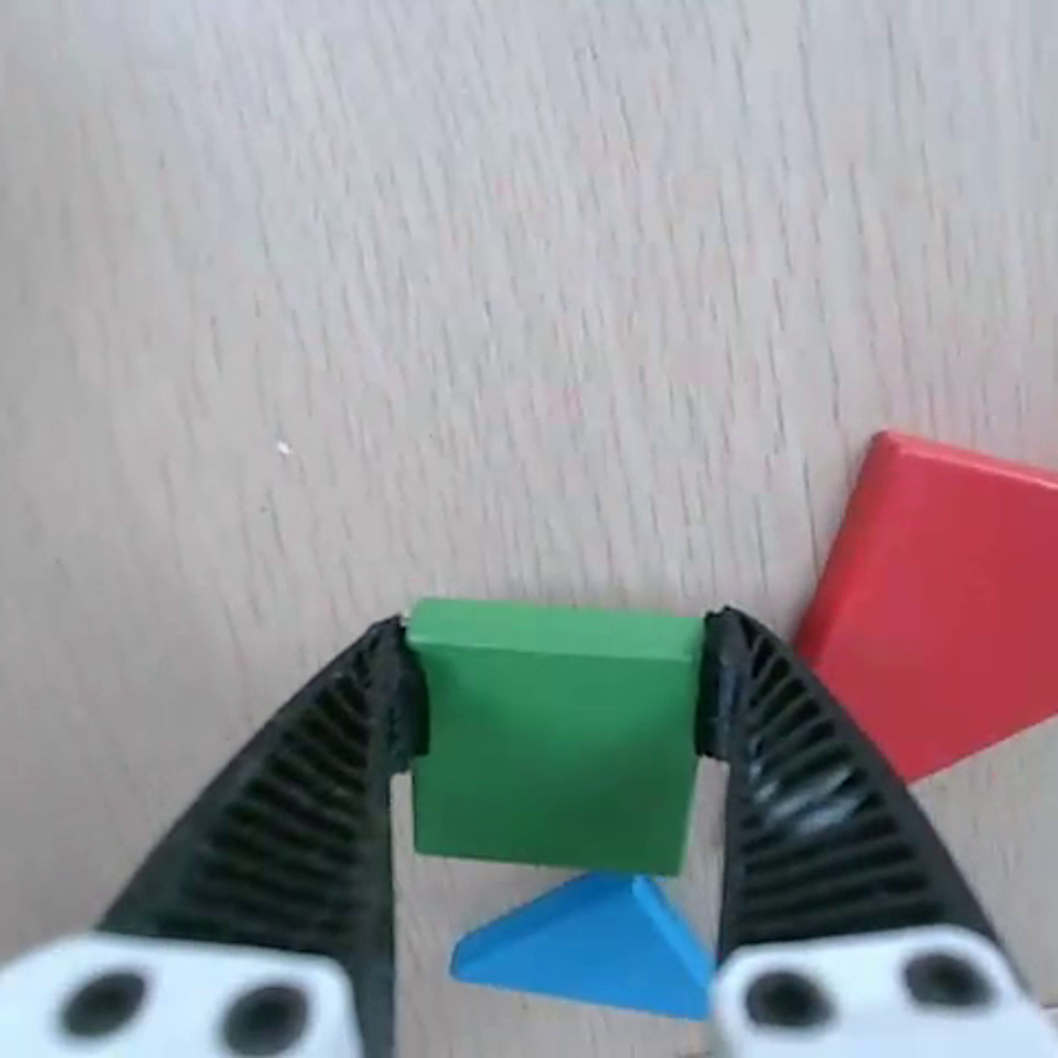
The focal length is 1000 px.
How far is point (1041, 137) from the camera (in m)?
0.129
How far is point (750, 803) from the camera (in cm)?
9.7
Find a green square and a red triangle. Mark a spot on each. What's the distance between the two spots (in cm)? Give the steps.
Green square: pixel (554, 739), depth ≈ 12.9 cm
Red triangle: pixel (1015, 598), depth ≈ 14.4 cm
Difference across the image ≈ 6.7 cm
Depth difference = 14.4 - 12.9 = 1.5 cm
Straight-line distance = √(difference across the image² + depth difference²) = √(6.7² + 1.5²) = 6.9 cm
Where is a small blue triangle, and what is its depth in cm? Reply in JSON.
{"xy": [585, 946], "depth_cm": 15.7}
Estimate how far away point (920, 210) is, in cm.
13.1
